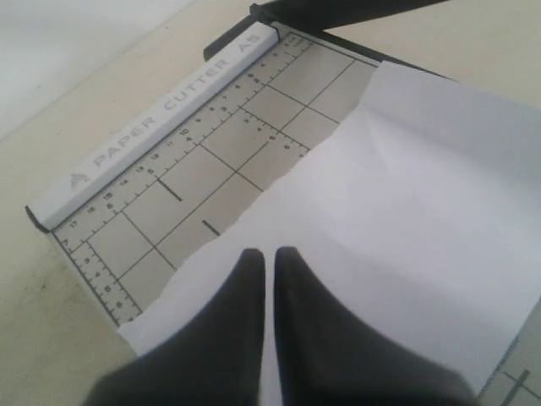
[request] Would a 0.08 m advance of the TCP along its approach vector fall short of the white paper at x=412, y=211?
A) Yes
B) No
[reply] B)
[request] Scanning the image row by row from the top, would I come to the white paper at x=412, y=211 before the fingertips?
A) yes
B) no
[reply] A)
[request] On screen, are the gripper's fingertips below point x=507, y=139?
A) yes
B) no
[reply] A)
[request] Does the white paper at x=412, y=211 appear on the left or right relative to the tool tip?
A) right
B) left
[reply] A)
